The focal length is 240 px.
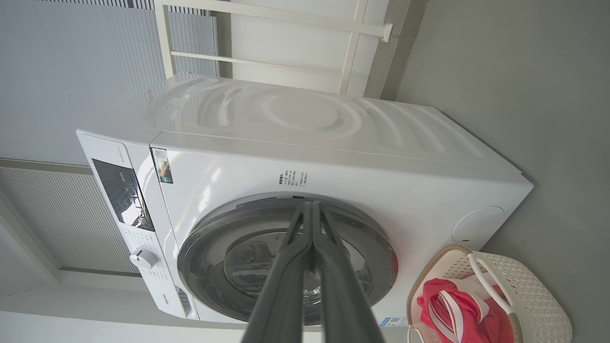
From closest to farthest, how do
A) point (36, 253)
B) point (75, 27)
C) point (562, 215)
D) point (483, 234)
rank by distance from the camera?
point (562, 215) < point (483, 234) < point (75, 27) < point (36, 253)

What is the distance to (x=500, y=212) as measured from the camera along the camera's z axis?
1.381 ft

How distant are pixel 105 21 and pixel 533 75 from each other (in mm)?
1428

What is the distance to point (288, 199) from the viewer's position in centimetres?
38.6

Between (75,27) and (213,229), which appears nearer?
(213,229)

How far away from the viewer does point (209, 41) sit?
99.4cm

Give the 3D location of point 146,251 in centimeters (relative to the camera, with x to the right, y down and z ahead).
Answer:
(-32.1, 16.7, 48.1)

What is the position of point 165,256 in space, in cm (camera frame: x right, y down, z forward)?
(-28.9, 18.3, 49.6)

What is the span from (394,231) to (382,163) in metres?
0.16

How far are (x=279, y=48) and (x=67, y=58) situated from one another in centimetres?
93.6

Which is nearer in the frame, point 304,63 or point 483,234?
point 483,234

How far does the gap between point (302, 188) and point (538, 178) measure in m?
0.42

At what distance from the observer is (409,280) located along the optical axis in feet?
1.80

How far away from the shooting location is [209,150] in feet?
1.20

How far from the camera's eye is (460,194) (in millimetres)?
401

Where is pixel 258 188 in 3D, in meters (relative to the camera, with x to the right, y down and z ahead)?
(-0.074, 0.031, 0.403)

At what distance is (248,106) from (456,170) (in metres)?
0.42

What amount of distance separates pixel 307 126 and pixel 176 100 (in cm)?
28.9

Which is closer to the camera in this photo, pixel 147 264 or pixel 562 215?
pixel 562 215

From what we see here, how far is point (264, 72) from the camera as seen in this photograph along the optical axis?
108.8 centimetres

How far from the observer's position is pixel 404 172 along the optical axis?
0.38m

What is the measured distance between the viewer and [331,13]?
0.96 metres

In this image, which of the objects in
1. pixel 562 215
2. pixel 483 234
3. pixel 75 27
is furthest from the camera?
pixel 75 27
